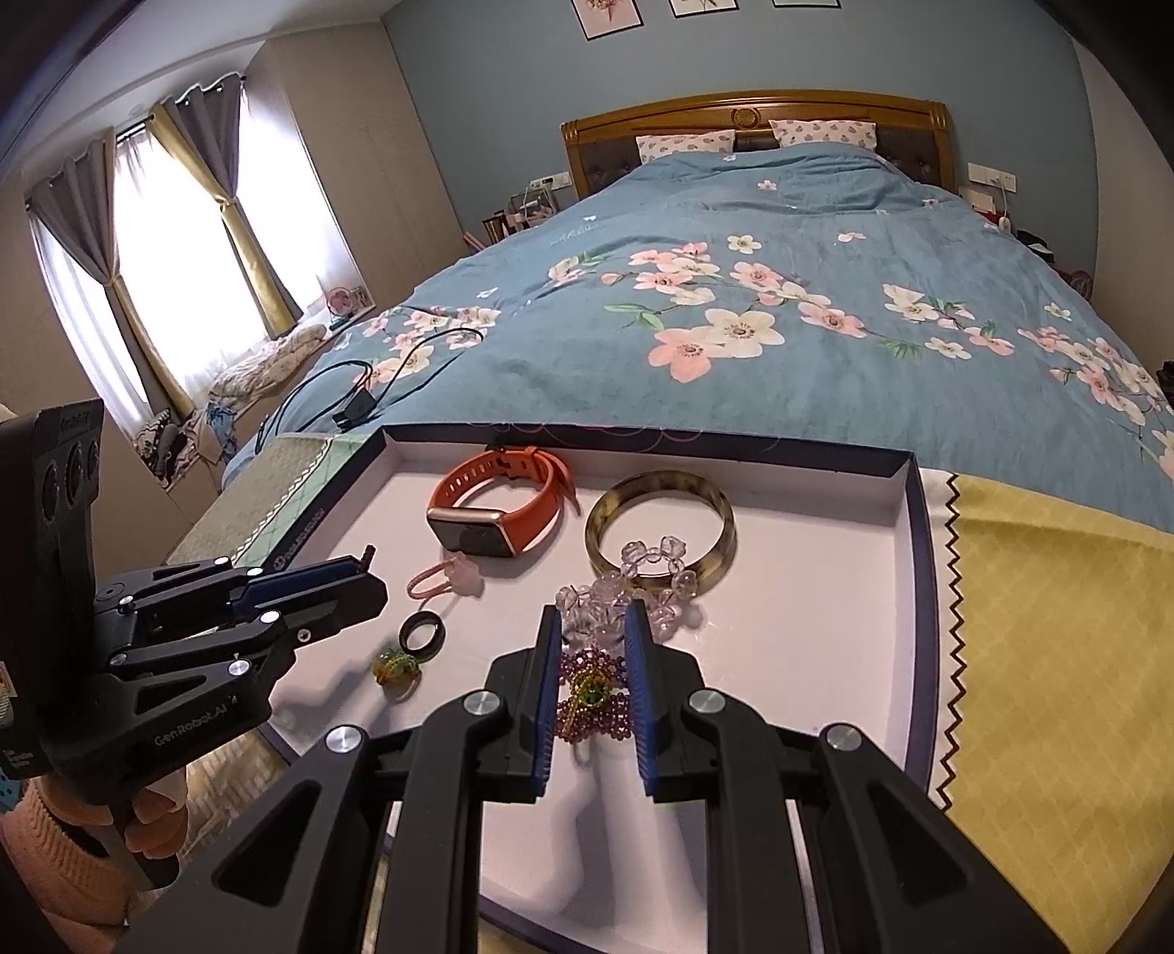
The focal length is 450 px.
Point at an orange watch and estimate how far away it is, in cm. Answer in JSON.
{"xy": [475, 531], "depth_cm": 19.4}
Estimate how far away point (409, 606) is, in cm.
19.9
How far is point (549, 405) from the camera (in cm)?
43.2
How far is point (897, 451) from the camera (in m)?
0.148
